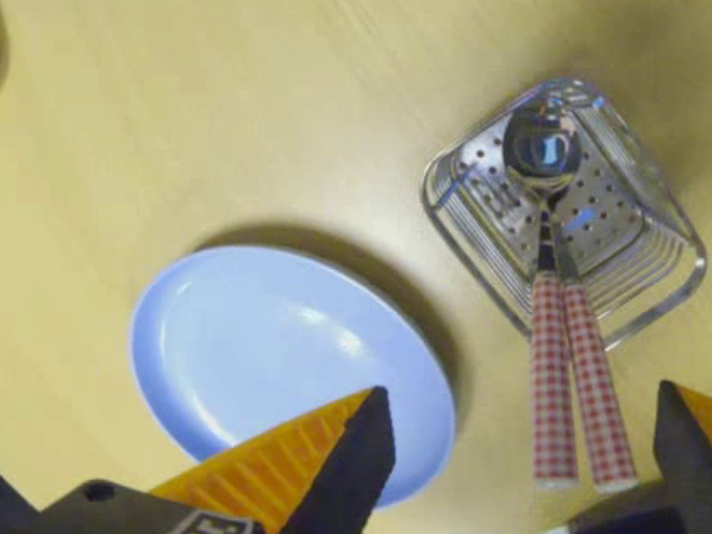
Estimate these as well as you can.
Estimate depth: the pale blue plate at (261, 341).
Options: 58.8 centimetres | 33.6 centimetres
33.6 centimetres
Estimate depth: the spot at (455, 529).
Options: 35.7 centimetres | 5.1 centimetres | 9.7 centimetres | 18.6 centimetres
35.7 centimetres
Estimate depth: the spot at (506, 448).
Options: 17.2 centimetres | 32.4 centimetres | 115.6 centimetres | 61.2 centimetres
32.4 centimetres
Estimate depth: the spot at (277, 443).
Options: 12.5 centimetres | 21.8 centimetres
12.5 centimetres
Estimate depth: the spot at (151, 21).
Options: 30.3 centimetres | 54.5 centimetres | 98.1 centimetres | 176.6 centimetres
30.3 centimetres
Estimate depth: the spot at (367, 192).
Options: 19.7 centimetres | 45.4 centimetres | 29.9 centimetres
29.9 centimetres
